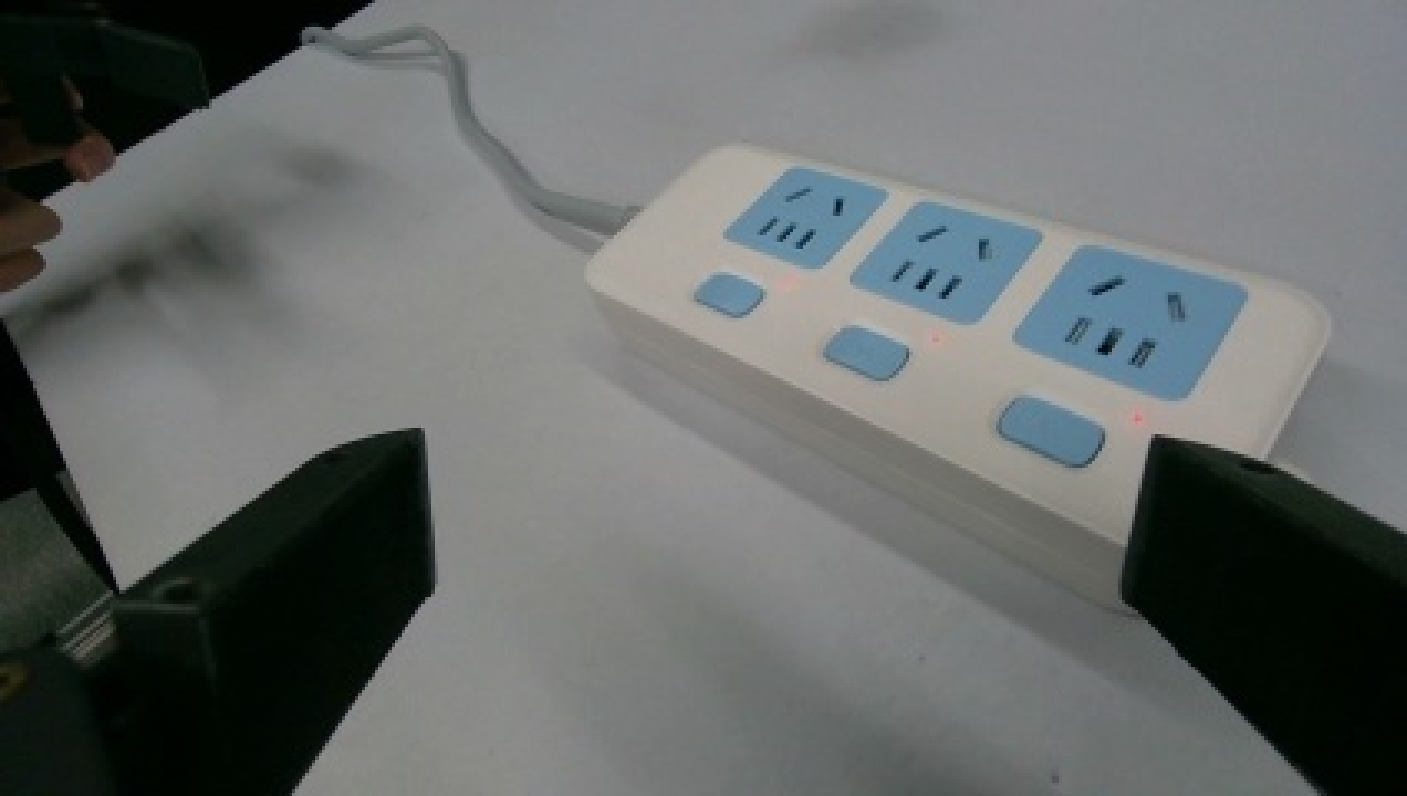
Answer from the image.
[request] is the power strip thinner than 5 cm across
[reply] Nope
